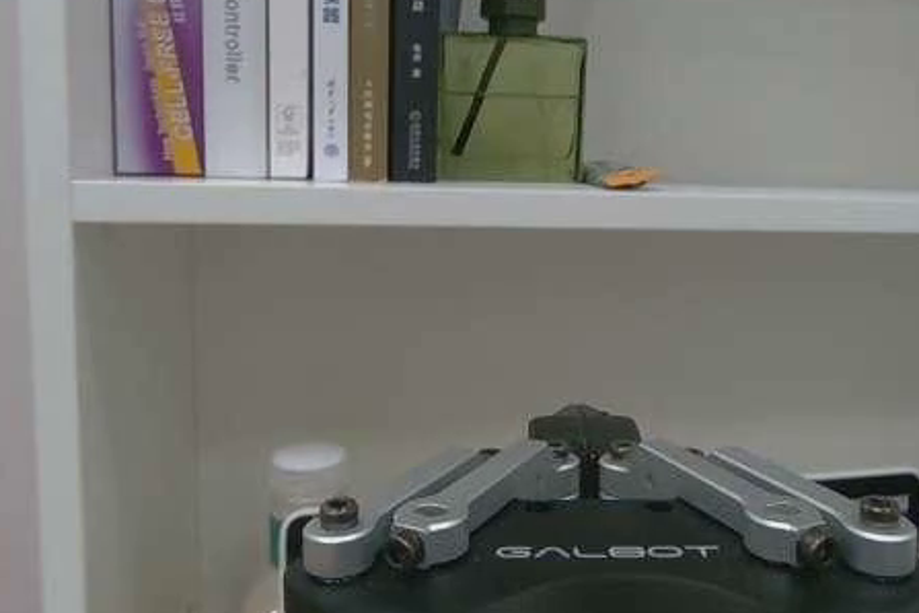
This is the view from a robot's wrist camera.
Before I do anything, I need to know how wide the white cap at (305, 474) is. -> 3.9 cm.
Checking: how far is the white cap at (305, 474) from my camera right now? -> 41.5 cm.
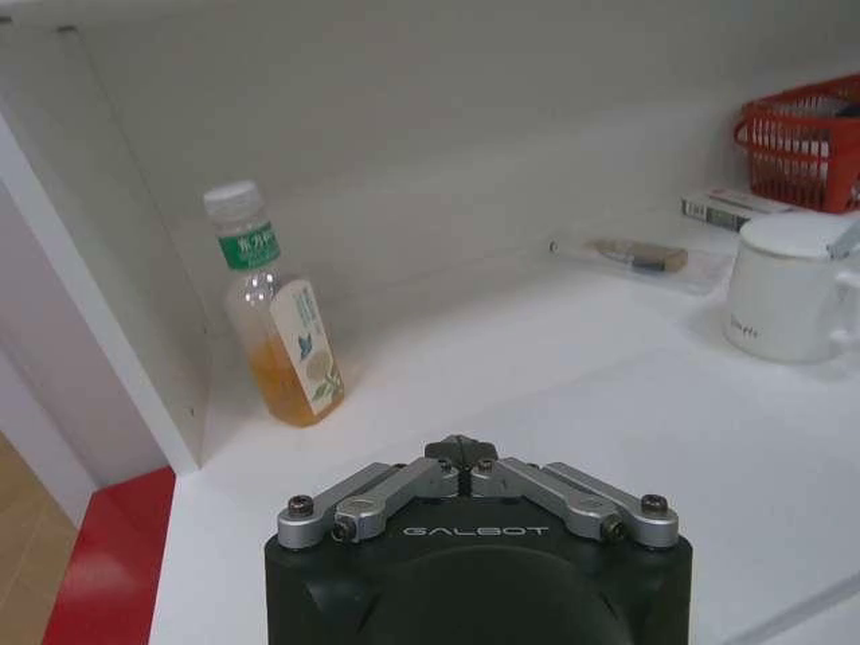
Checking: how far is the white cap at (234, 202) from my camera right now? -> 37.7 cm.
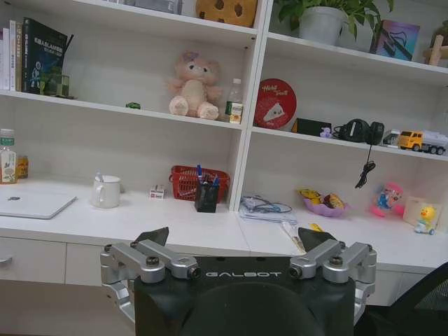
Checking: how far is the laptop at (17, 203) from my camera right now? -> 83.9 cm.
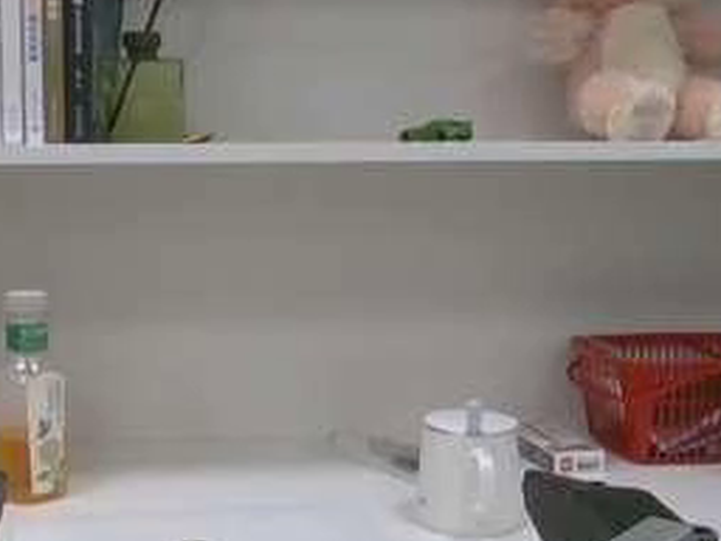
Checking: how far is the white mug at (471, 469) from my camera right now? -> 96.3 cm.
